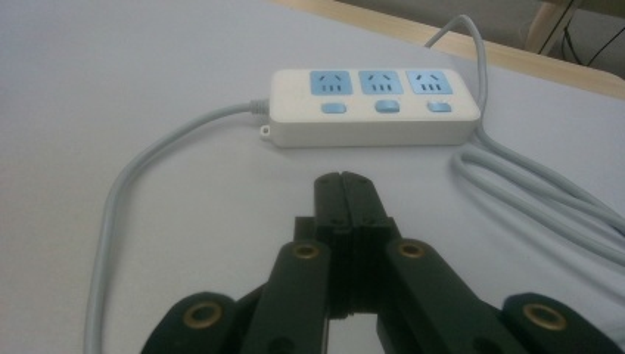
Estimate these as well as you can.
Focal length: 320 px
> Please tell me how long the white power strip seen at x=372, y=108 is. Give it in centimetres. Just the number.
16.5
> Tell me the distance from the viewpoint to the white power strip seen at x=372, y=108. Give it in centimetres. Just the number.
25.0
